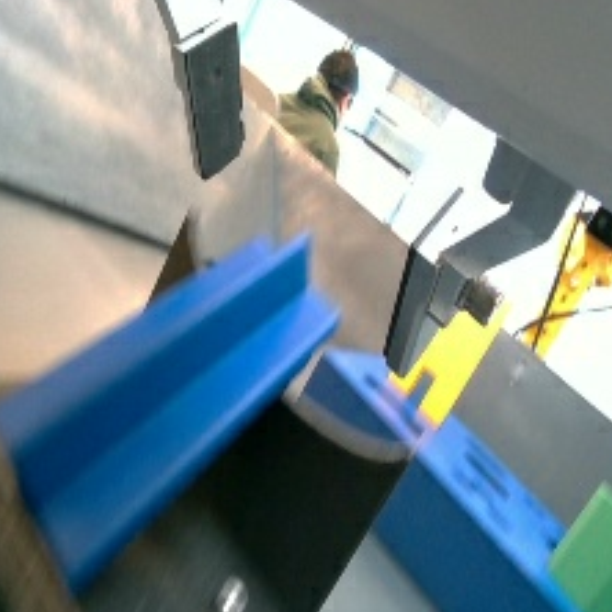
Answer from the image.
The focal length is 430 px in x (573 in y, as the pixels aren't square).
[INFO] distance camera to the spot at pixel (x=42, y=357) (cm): 18.2
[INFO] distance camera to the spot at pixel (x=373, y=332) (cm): 58.8
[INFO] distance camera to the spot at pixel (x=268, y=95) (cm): 145.6
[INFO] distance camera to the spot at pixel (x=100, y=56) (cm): 35.7
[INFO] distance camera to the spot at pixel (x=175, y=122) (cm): 44.5
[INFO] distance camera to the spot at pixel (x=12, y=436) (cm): 8.8
